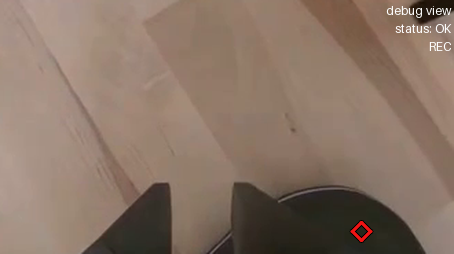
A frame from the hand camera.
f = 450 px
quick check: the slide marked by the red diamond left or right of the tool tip right
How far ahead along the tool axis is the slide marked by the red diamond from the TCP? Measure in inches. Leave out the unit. 2.6
